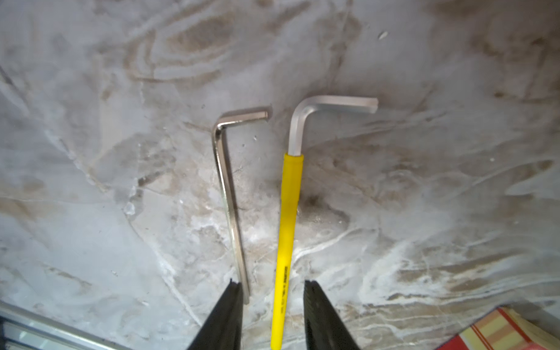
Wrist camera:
I need the actual distance from pixel (159, 133) to the yellow sleeve located at (286, 230), not the on-screen one.
Answer: approximately 0.079 meters
If I'm looking through this camera, how far away is pixel (370, 175)?
Answer: approximately 0.104 meters
I want to know how far pixel (447, 76) is from the camera.
Answer: approximately 0.087 meters
